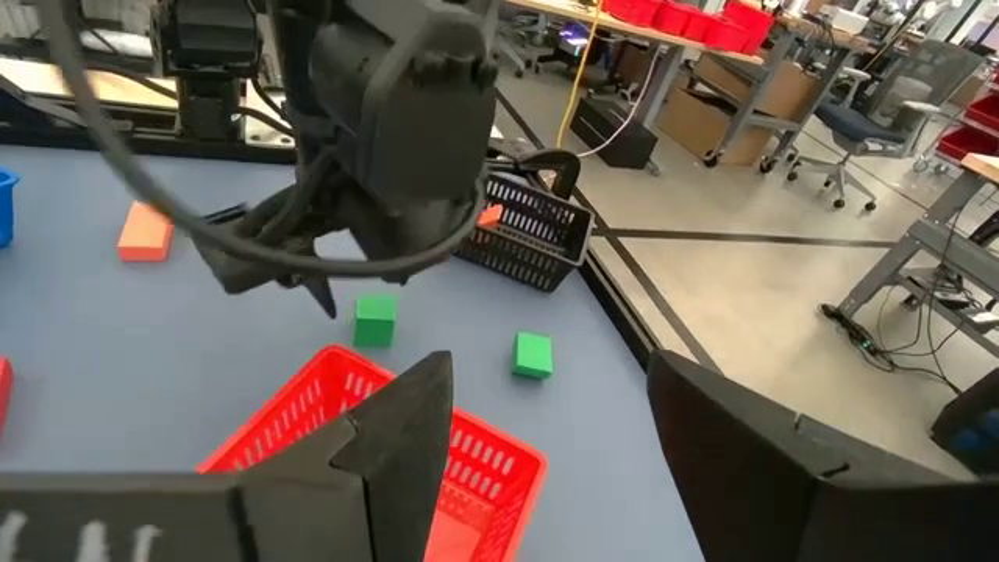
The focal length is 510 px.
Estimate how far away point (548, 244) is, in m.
0.558
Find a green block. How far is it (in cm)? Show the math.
Position in the image: (533, 344)
Edge pixels: (515, 354), (552, 357)
Size in pixels = √((552 - 515)² + (357 - 354)²) = 37 px
Physical size ≈ 3.0 cm
Distance = focal length · physical size / size in pixels = 510 · 3.0 / 37 = 41.4 cm
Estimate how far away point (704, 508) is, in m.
0.082
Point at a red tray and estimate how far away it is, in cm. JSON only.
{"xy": [494, 473], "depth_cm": 30.6}
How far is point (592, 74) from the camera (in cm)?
368.1
